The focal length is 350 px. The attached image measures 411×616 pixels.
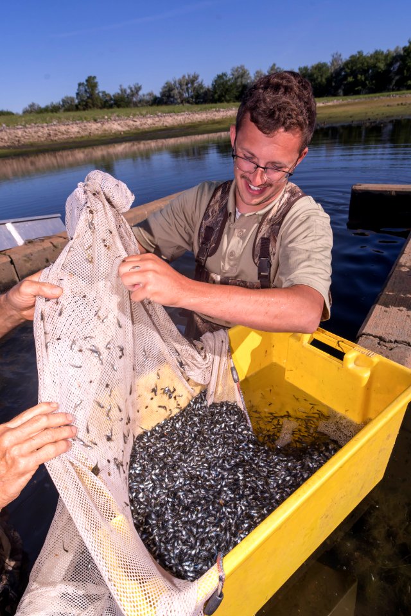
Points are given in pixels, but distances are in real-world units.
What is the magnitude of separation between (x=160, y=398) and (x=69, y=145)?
34401 mm

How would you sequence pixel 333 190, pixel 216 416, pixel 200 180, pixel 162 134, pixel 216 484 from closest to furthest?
pixel 216 484
pixel 216 416
pixel 333 190
pixel 200 180
pixel 162 134

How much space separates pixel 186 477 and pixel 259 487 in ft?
1.56

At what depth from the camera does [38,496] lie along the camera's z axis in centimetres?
291

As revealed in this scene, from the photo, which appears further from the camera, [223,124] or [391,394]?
[223,124]

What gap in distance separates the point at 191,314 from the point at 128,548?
223 centimetres

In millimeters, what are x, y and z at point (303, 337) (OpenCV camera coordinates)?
(791, 236, 2809)

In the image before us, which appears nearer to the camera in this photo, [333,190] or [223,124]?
[333,190]

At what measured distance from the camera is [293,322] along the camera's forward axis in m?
2.07

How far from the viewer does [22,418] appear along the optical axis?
1444mm

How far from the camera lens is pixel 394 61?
74.7 metres

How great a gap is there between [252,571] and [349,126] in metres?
34.6

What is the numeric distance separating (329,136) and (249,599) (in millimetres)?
27298

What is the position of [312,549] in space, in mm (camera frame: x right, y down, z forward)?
(641, 1450, 2086)

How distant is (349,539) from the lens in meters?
2.34

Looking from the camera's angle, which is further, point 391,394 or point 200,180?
point 200,180

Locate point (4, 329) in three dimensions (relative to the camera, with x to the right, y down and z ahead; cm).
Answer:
(-128, 14, 222)

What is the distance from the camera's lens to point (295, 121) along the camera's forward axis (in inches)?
86.4

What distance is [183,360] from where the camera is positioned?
257cm

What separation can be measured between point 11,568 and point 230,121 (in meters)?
51.1

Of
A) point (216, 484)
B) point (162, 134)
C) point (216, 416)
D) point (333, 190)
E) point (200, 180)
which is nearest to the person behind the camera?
point (216, 484)

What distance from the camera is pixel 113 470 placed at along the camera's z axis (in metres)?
1.89

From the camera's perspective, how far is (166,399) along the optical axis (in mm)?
2715
